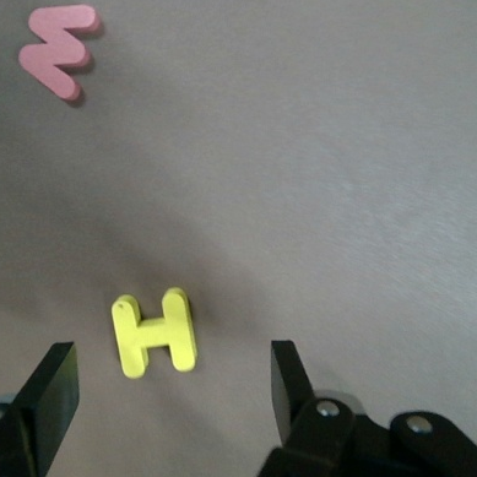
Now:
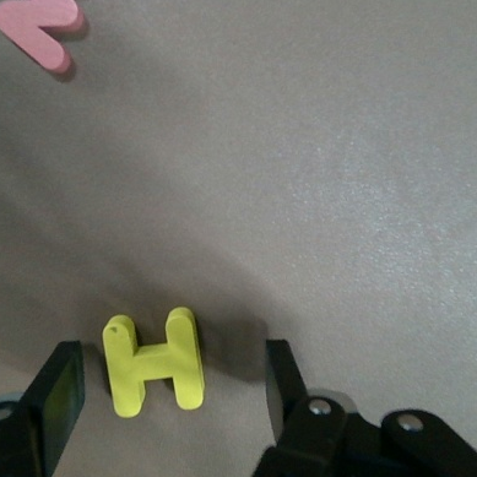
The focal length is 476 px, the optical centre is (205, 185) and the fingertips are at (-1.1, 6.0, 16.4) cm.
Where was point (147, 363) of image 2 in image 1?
[149, 333]
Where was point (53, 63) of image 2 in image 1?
[66, 93]
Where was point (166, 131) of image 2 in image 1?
[159, 144]
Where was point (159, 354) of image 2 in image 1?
[158, 327]
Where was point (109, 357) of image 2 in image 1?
[117, 328]
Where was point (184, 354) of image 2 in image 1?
[179, 327]
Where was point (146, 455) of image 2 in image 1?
[149, 409]
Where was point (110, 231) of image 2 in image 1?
[116, 225]
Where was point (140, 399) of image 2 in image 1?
[143, 363]
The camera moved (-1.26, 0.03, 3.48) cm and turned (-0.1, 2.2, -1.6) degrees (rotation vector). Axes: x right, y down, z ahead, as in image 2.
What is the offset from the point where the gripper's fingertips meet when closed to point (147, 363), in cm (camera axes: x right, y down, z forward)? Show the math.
Same point in image 1: (149, 333)
Lens distortion: small
Corrected for the turn = (149, 333) rotated by (0.1, -2.2, 1.6) degrees = (126, 331)
Parallax in y = 331 - 363 = -32 px
Pixels from centre = 331 - 185 = 146 px
Depth = (focal length * move down - pixels from centre * move ahead) / parallax = (476 * 0.03 - 146 * 3.48) / (-32) = (14.28 - 508.08) / (-32) = -493.8 / (-32) = 15.4 cm
Right of the camera = (x - centre x) * depth / focal length = (147 - 205) * 15.4 / 476 = -1.9 cm
Down from the camera = (y - centre y) * depth / focal length = (363 - 185) * 15.4 / 476 = 5.8 cm
Offset = (right, down, depth) - fingertips = (-1.9, 5.8, 15.4) - (-1.1, 6.0, 16.4) = (-0.8, -0.2, -1.0) cm
Between the fingers? yes
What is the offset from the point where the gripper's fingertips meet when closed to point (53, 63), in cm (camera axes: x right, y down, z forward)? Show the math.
Same point in image 1: (66, 93)
Lens distortion: small
Corrected for the turn = (66, 93) rotated by (0.1, -2.2, 1.6) degrees = (49, 87)
Parallax in y = 87 - 63 = 24 px
Pixels from centre = 87 - 185 = -98 px
Depth = (focal length * move down - pixels from centre * move ahead) / parallax = (476 * 0.03 - (-98) * 3.48) / 24 = (14.28 - (-341.04)) / 24 = 355.32 / 24 = 14.8 cm
Right of the camera = (x - centre x) * depth / focal length = (53 - 205) * 14.8 / 476 = -4.7 cm
Down from the camera = (y - centre y) * depth / focal length = (63 - 185) * 14.8 / 476 = -3.8 cm
Offset = (right, down, depth) - fingertips = (-4.7, -3.8, 14.8) - (-1.1, 6.0, 16.4) = (-3.6, -9.8, -1.6) cm
Between the fingers? no
